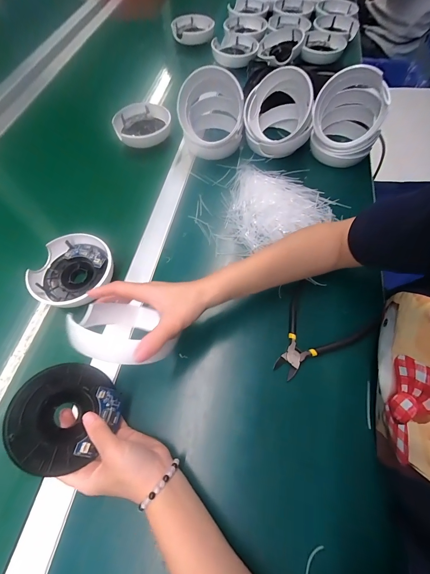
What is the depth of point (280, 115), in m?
0.440
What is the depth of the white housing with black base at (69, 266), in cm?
39.6
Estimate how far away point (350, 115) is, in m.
0.426
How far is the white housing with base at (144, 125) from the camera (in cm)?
54.8
